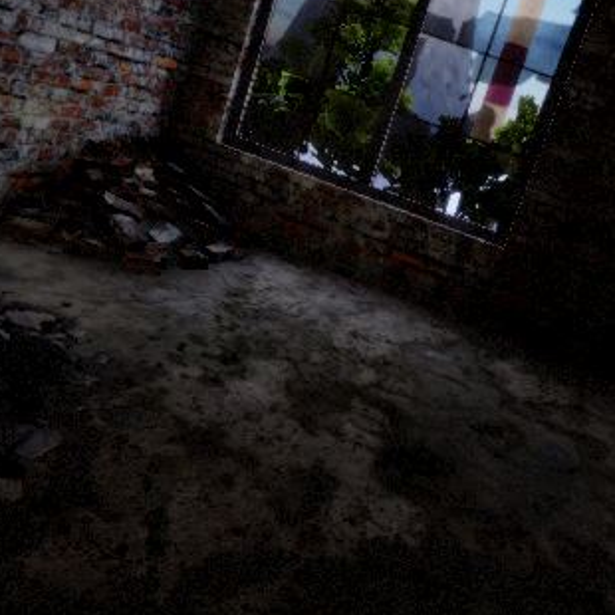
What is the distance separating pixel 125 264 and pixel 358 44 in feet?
68.6

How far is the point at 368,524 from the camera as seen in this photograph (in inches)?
95.0

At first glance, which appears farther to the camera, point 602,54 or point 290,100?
point 290,100

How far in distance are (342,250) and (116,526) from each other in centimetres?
360

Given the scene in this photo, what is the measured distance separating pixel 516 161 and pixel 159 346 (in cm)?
2220

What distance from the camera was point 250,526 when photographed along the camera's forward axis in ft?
7.41

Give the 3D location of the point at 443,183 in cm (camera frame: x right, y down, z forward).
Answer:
(522, -472, 2345)

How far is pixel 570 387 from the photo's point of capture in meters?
4.44

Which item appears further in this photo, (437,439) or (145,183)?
(145,183)

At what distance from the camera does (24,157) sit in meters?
4.26

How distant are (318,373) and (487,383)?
1.24 meters

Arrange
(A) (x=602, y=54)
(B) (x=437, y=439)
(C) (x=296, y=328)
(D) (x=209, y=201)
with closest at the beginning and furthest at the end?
1. (B) (x=437, y=439)
2. (C) (x=296, y=328)
3. (A) (x=602, y=54)
4. (D) (x=209, y=201)

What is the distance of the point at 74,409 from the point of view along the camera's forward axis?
8.69 feet

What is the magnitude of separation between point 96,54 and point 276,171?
5.29ft

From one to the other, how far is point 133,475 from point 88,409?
0.43m

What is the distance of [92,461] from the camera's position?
2388 millimetres

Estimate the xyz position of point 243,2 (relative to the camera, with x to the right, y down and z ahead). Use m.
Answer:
(-0.51, -2.50, 5.21)

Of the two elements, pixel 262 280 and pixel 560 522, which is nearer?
pixel 560 522

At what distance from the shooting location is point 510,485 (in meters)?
2.93

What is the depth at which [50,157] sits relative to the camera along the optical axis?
4.47 meters

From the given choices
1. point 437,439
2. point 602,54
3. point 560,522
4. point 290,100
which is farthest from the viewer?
point 290,100

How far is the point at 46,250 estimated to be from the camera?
4.11 meters

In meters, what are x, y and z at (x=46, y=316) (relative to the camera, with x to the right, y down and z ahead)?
(-1.19, 0.03, 3.31)
